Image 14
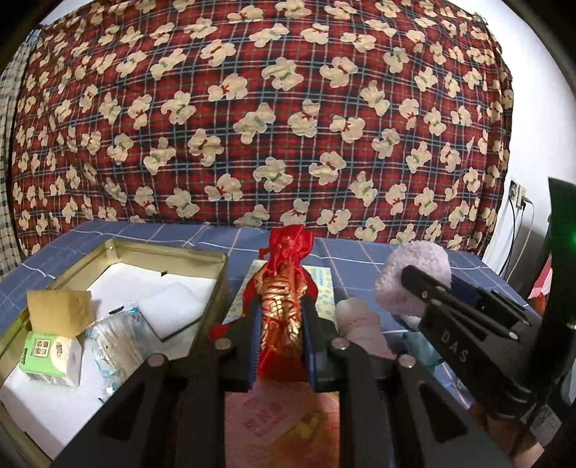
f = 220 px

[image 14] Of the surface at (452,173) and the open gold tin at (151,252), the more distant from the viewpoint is the surface at (452,173).
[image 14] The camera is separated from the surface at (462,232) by 0.498 m.
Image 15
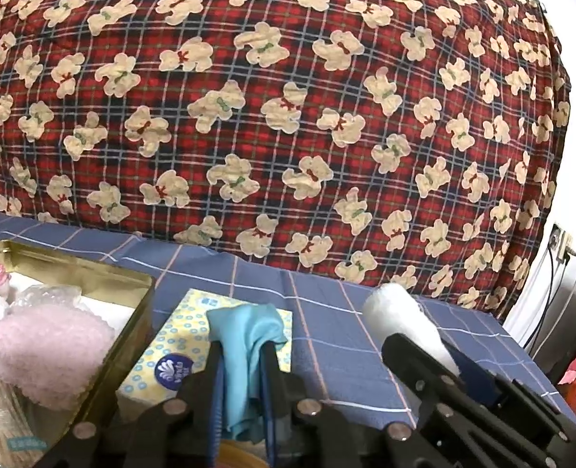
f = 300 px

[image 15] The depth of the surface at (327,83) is 0.389 m.
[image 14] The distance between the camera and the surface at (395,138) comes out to 0.391 m.
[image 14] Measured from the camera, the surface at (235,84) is 0.320 m away.
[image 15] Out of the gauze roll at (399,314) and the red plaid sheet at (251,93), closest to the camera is the gauze roll.
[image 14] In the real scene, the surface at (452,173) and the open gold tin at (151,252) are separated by 0.665 m, point to point.
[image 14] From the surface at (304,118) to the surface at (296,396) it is 0.418 m.
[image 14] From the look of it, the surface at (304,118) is 0.362 m from the camera.
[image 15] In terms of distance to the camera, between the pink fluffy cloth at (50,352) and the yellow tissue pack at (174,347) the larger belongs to the yellow tissue pack.
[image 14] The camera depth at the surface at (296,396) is 0.105 m.
